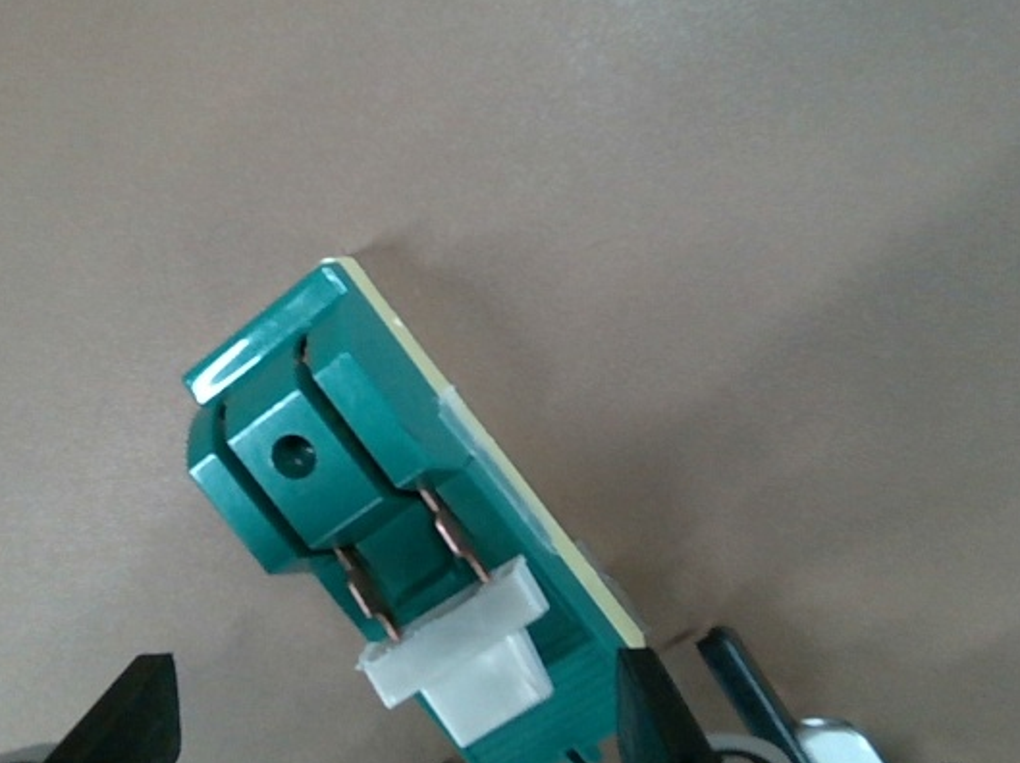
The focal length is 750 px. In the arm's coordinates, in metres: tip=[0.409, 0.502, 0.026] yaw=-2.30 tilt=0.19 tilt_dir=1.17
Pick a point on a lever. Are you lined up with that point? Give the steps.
Lever: at (479, 671)
Going straight down, the gripper lands at: (399, 663)
Error right in the image ≈ 0.020 m
Error up in the image ≈ 0.011 m
Image right, in the arm's axes = (cos(yaw), sin(yaw)) = (cos(-2.30), sin(-2.30)) = (-0.666, -0.746)
Image up, in the arm's axes = (-sin(yaw), cos(yaw)) = (0.746, -0.666)
Move = error right · image right + error up · image up = 0.020 · (-0.666, -0.746) + 0.011 · (0.746, -0.666) = (-0.005, -0.022) m
Target = tip + move = (0.409, 0.502) + (-0.005, -0.022) = (0.404, 0.480) m
Distance to move = √((-0.005)² + (-0.022)²) = 0.023 m
Lined up (within 0.02 m)? 0.023 ≥ 0.02, so no
